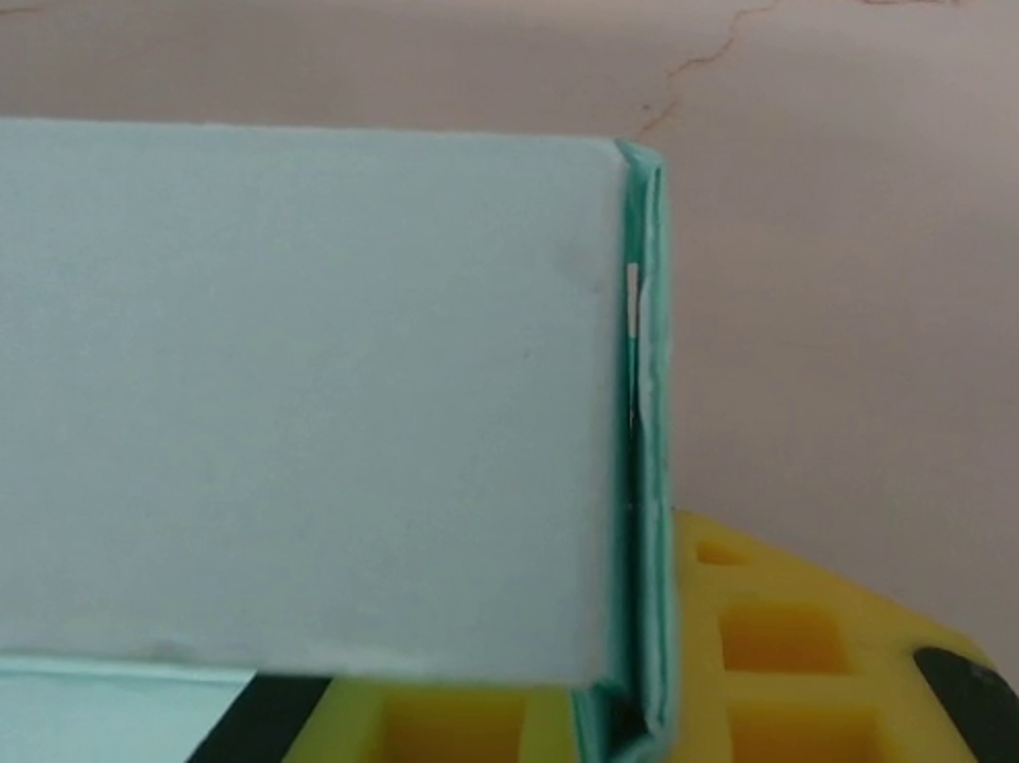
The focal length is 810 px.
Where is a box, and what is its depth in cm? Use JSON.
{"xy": [315, 391], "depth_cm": 5.6}
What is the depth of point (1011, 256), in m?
0.164
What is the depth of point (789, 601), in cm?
7.1
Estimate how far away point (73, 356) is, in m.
0.057
